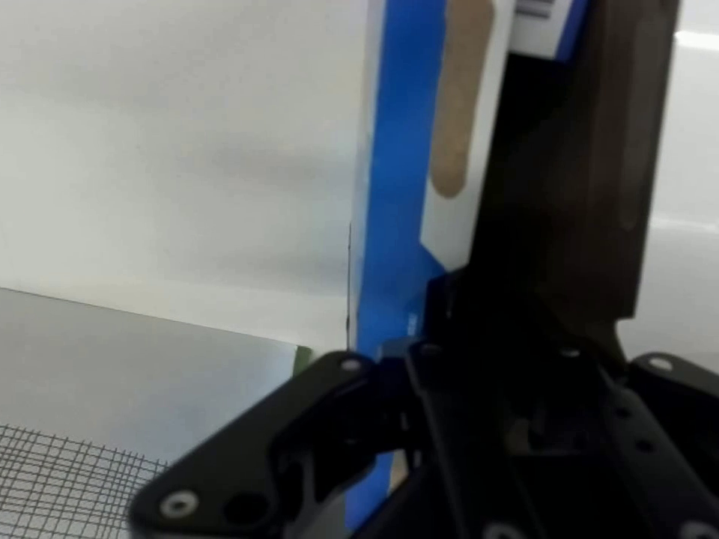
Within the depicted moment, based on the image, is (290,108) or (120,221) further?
(120,221)

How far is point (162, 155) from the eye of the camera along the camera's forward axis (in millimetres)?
266

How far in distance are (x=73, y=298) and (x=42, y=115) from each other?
0.345 feet

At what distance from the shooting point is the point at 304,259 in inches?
11.88

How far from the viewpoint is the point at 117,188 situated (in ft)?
0.901

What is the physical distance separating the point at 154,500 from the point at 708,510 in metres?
0.077

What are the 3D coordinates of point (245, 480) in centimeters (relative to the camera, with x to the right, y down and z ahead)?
(-1.8, 3.4, 8.7)

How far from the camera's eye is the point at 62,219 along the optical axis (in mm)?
283

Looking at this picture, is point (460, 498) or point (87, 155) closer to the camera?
point (460, 498)

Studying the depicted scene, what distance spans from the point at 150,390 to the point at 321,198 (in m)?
0.129

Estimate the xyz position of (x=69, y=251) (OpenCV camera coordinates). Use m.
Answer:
(-0.154, -0.009, 0.294)

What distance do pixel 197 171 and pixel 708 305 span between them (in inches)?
12.04

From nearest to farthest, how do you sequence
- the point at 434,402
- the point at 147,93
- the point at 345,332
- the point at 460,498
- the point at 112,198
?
the point at 460,498 < the point at 434,402 < the point at 147,93 < the point at 112,198 < the point at 345,332

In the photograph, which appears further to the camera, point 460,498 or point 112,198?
point 112,198

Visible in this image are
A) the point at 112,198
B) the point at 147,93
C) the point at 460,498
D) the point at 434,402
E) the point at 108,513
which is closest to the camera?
the point at 460,498

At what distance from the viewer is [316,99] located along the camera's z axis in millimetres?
253

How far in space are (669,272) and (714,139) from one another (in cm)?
8.0

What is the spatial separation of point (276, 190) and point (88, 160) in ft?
0.296

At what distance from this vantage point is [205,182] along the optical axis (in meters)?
0.274

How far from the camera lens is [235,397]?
0.292 m

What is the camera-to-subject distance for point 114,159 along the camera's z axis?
10.48 inches

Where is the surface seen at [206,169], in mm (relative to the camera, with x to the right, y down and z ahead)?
(-75, -49, 271)

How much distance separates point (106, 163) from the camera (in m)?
0.267
